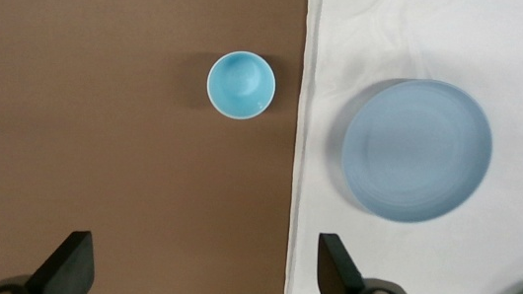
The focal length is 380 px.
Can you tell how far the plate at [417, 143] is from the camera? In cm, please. 51.6cm.
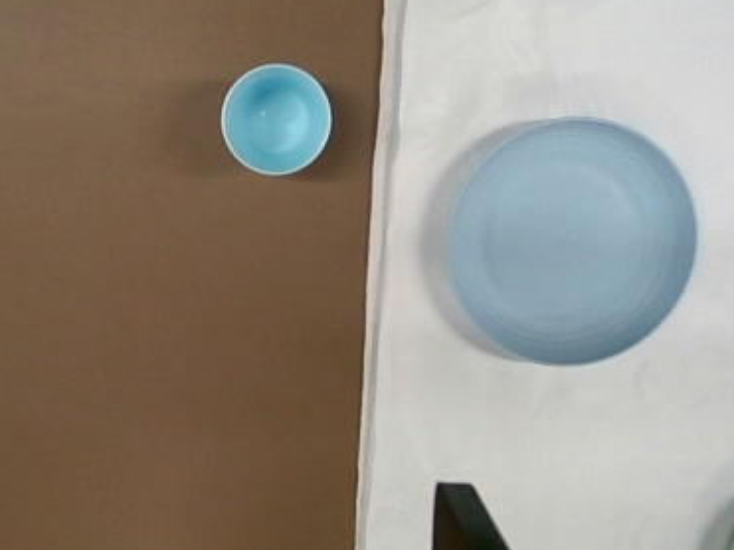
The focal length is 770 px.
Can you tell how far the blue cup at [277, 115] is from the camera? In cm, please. 60.7cm.
